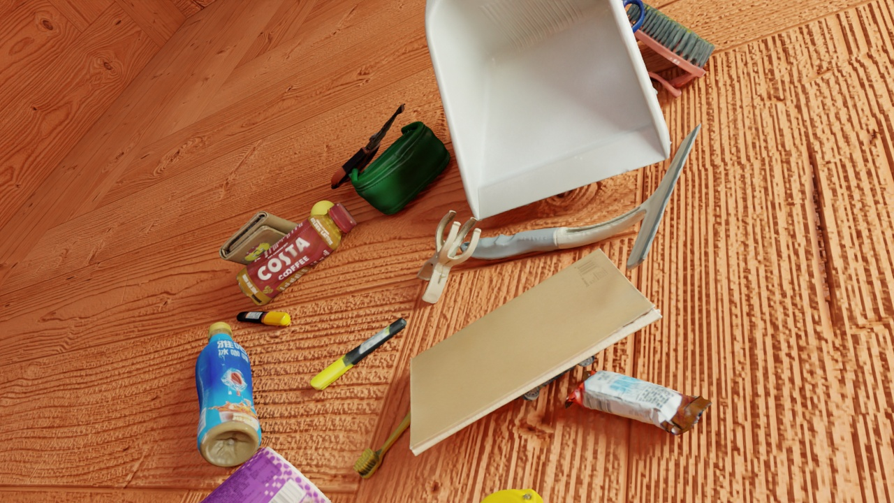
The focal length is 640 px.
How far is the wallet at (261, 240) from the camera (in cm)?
89.3
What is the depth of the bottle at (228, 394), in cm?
75.9
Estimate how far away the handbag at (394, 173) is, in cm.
87.4
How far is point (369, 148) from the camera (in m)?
0.886
